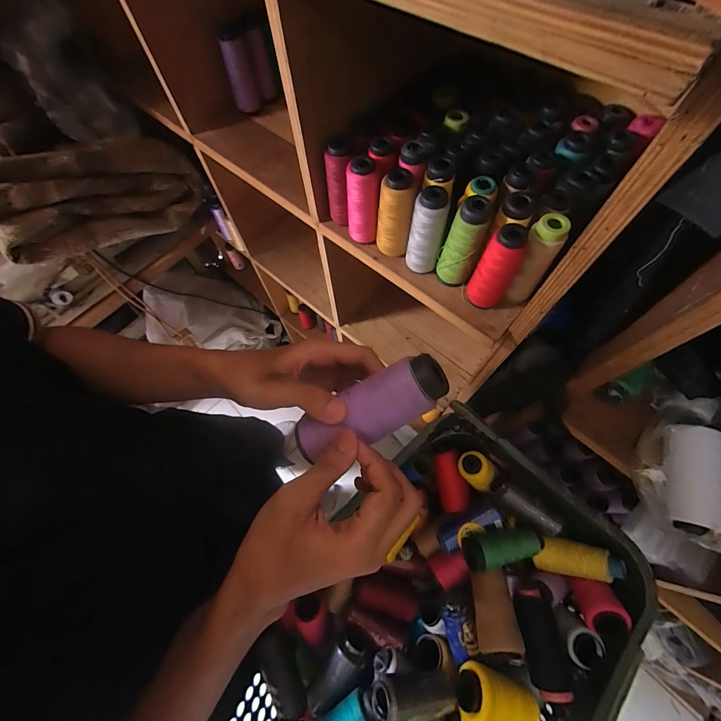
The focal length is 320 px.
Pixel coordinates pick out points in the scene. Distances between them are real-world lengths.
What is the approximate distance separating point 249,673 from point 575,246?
2.323 ft

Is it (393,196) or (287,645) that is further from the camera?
(287,645)

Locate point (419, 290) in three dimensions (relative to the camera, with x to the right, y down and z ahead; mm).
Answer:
(83, -98, 449)

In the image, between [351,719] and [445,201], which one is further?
[351,719]

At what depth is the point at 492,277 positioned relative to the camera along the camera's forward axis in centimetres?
36.9

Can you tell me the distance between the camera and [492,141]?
0.389 metres

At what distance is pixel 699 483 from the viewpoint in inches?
12.99

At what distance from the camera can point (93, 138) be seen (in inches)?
23.93

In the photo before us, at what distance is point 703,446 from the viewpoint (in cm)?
34.0

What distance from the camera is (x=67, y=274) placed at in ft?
2.383

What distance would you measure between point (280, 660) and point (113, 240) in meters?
0.835

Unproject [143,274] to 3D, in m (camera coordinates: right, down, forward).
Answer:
(-0.568, -0.224, 0.835)

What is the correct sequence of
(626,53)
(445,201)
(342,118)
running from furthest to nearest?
1. (342,118)
2. (445,201)
3. (626,53)

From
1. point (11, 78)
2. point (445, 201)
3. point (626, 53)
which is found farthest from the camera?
point (11, 78)

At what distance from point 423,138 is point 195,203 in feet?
1.882

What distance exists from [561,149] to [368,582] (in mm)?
693

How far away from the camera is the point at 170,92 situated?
0.522m

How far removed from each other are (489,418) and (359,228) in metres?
0.381

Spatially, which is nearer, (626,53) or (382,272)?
(626,53)

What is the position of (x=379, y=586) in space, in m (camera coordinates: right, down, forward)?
(0.032, 0.384, 0.541)

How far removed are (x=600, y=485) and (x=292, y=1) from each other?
0.744m

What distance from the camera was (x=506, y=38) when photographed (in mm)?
189

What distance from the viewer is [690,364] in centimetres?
34.0
